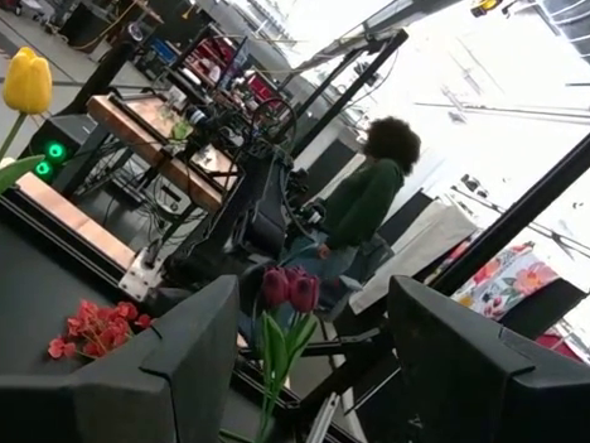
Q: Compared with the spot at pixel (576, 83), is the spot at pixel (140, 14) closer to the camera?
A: No.
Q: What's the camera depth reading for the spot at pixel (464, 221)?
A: 11.9 feet.
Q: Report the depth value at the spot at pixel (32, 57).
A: 1.0 feet.
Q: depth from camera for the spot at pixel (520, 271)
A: 9.2 feet.
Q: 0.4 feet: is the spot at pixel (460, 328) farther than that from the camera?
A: No.
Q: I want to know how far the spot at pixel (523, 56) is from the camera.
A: 10.7 feet.
